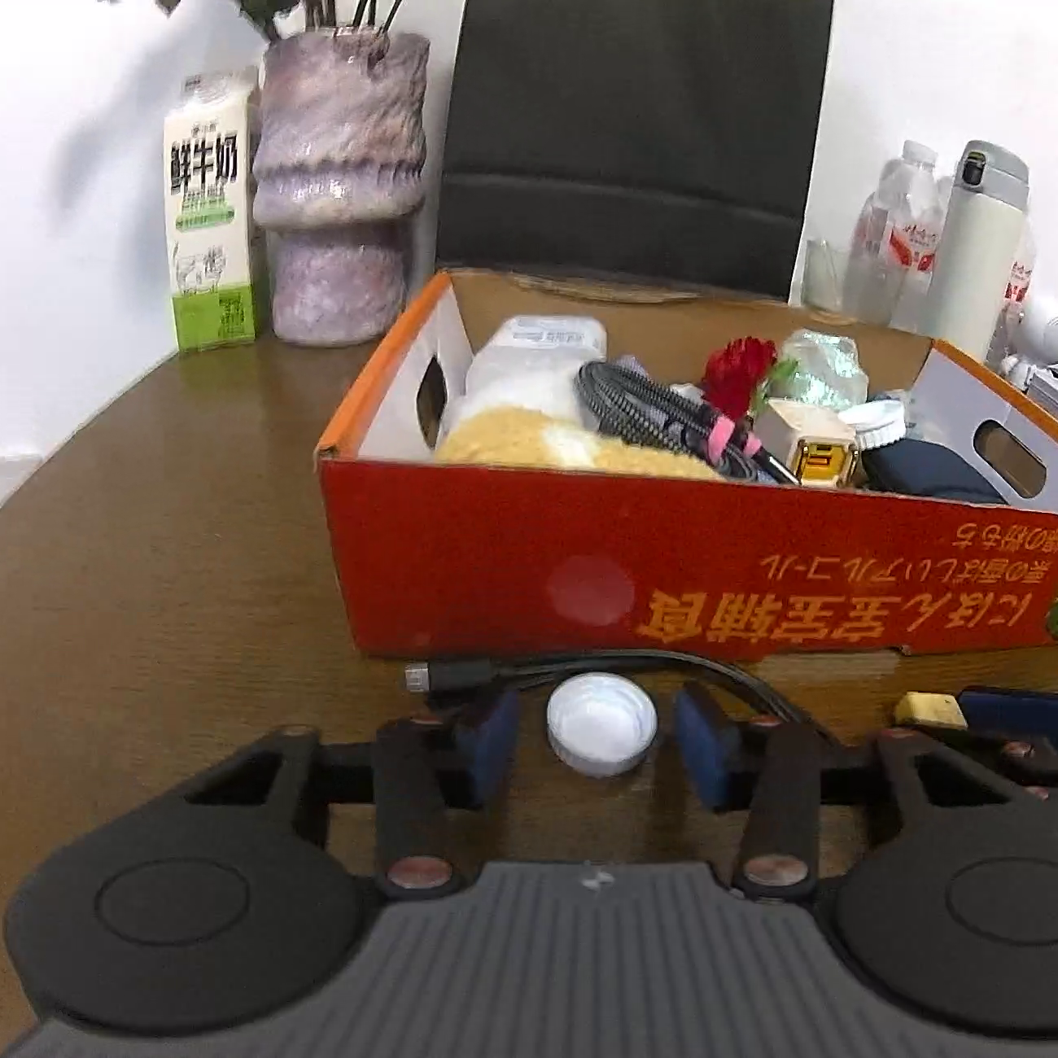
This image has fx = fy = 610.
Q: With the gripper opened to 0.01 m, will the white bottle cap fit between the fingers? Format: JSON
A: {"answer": false}
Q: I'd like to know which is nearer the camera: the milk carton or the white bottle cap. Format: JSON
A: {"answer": "white bottle cap"}
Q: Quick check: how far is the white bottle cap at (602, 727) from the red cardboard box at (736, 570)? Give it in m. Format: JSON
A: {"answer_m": 0.056}
